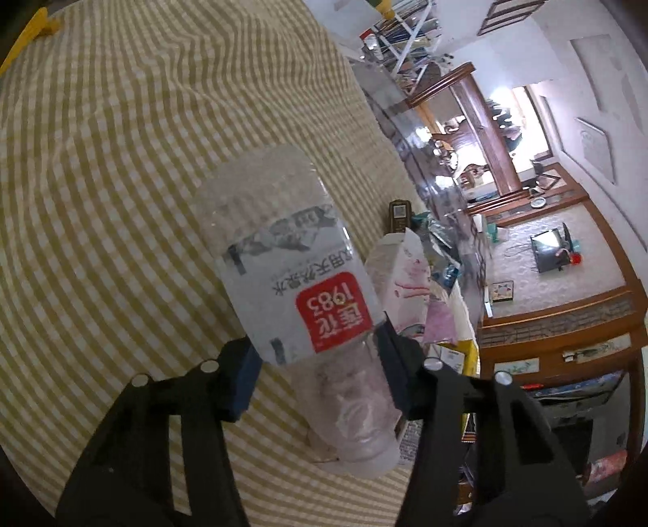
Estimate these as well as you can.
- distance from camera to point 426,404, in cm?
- 6.4 centimeters
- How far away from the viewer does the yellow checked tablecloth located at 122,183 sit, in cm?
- 9.2 centimeters
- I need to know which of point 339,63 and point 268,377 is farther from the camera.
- Point 339,63
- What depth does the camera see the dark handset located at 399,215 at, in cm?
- 23.3 centimeters
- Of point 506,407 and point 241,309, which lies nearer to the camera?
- Point 506,407
